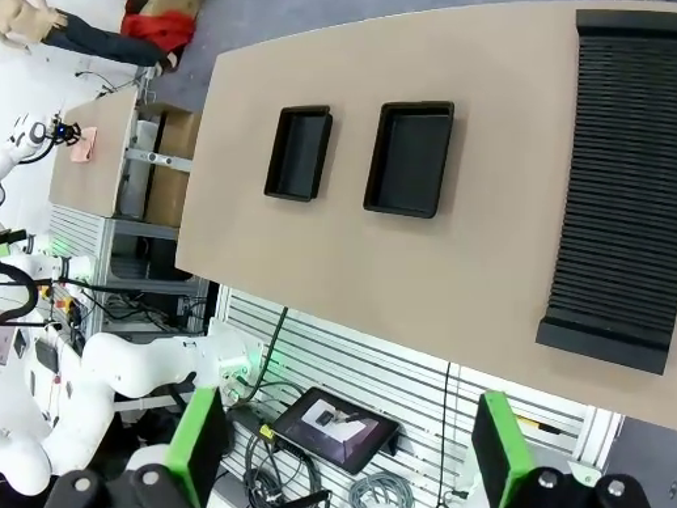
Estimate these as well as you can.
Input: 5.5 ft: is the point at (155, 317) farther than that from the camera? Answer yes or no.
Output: Yes
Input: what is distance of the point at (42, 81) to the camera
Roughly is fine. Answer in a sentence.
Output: From the look of it, the point at (42, 81) is 9 ft from the camera.
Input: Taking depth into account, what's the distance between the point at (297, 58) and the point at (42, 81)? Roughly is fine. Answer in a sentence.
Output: Going straight from the point at (297, 58) to the point at (42, 81) covers 10 ft.
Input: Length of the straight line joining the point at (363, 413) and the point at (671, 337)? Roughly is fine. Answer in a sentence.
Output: The point at (363, 413) and the point at (671, 337) sit about 2 ft from each other.
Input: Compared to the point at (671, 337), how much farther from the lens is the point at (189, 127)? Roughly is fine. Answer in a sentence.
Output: The depth gap between the point at (671, 337) and the farther point at (189, 127) is 6 ft.
